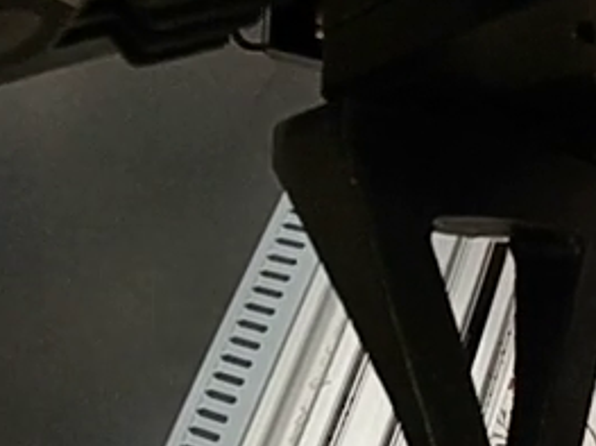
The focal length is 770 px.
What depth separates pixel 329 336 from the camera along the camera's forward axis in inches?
16.34

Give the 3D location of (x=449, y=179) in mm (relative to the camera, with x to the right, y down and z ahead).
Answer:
(22, -7, 113)

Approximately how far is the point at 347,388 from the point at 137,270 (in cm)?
15.3

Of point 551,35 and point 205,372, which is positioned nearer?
point 551,35

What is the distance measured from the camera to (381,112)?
109 millimetres

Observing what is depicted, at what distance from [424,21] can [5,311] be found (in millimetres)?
435

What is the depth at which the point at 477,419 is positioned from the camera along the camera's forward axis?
0.11m

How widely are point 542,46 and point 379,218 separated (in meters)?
0.03

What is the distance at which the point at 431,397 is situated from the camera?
10.6cm

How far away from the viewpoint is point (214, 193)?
48.5 cm

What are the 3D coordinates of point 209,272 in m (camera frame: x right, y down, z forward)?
(-0.052, 0.029, 0.454)

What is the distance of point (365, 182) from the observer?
0.347 feet

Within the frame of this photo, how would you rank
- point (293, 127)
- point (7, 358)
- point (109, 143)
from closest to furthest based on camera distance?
point (293, 127) → point (7, 358) → point (109, 143)

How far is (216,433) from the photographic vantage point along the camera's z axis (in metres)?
0.40

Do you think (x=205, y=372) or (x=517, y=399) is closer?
(x=517, y=399)

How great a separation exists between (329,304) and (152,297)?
0.349ft

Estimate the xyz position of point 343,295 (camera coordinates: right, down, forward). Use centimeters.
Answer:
(0.7, 1.1, 11.3)

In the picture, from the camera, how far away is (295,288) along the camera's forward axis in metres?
0.44

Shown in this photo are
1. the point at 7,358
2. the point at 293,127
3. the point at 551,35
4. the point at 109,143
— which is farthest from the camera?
the point at 109,143

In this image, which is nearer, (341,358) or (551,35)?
(551,35)

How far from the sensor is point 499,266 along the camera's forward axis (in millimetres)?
421

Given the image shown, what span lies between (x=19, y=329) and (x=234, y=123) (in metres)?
0.19
